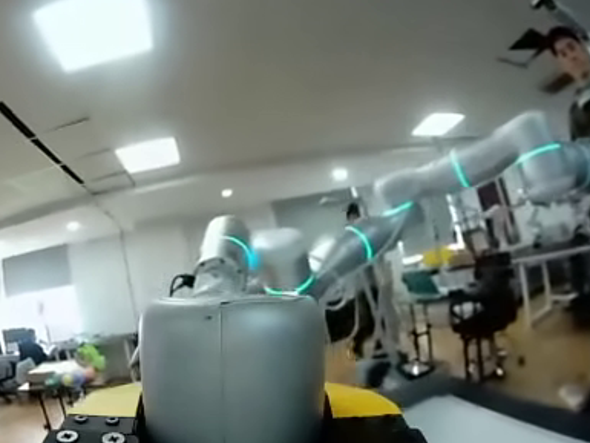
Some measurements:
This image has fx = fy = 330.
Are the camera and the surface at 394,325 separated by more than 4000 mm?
nope
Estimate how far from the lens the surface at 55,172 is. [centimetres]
approximately 261 cm
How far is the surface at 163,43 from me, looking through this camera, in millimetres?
approximately 1695 mm
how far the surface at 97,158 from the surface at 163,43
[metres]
approximately 1.59 m
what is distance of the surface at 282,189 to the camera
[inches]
approximately 201 in
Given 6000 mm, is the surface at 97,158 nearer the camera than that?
yep
